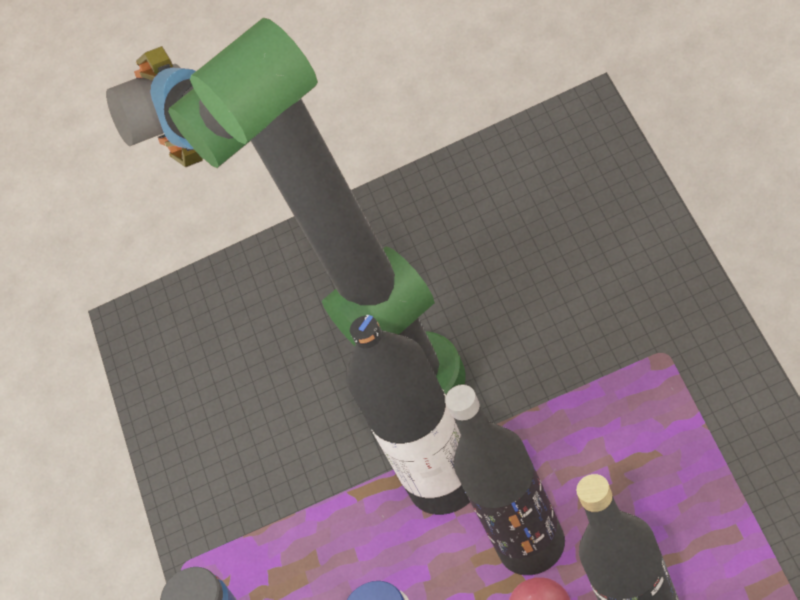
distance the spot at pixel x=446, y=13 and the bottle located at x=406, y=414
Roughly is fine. Around 2.0 metres
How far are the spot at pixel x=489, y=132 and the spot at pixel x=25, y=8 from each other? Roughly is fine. Around 2.0 metres
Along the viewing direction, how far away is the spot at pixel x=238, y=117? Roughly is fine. Around 1.9 metres
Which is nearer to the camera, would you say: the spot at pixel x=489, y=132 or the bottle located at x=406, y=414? The bottle located at x=406, y=414
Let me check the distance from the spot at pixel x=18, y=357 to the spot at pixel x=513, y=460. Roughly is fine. Around 1.9 metres
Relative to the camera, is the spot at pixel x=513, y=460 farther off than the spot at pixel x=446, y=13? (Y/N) N
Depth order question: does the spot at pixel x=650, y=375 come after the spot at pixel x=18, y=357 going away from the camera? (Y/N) N
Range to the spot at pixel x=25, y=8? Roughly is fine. Around 4.3 metres
